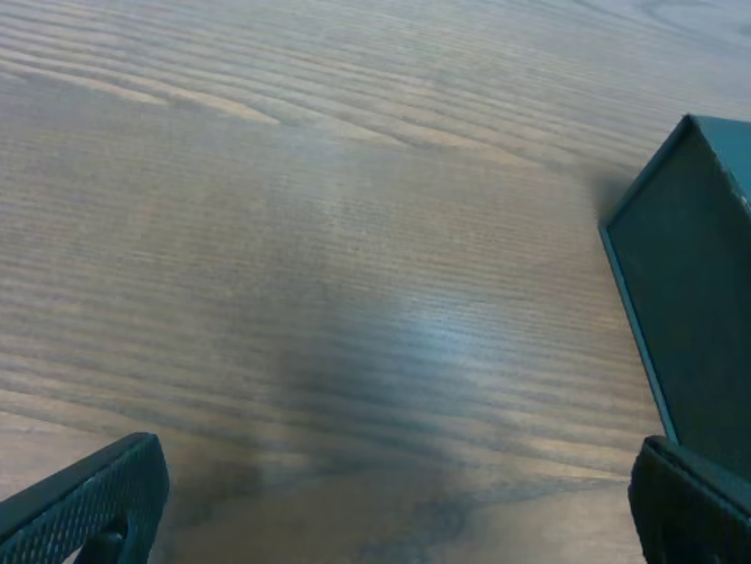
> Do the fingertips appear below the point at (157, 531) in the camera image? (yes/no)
no
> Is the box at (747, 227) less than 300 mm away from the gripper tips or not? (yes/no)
yes
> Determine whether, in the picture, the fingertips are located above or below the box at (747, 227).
below
